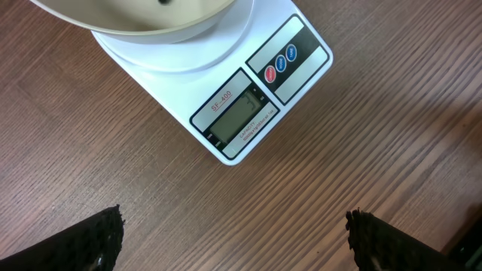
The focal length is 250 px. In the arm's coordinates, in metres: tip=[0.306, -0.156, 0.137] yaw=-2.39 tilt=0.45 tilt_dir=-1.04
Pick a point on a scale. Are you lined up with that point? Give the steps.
Scale: pixel (228, 78)
Going straight down, the gripper lands at: (224, 166)
Gap right in the image ≈ 0.001 m
Gap up in the image ≈ 0.083 m
Image right, in the arm's axes = (cos(yaw), sin(yaw)) = (cos(-2.39), sin(-2.39)) = (-0.731, -0.683)
Image up, in the arm's axes = (-sin(yaw), cos(yaw)) = (0.683, -0.731)
Move = gap right × image right + gap up × image up = 0.001 × (-0.731, -0.683) + 0.083 × (0.683, -0.731) = (0.056, -0.061) m
New position = tip + move = (0.306, -0.156) + (0.056, -0.061) = (0.362, -0.217) m
Length of the move = √(0.056² + (-0.061)²) = 0.083 m
Lined up (within 0.02 m)? 0.083 ≥ 0.02, so no
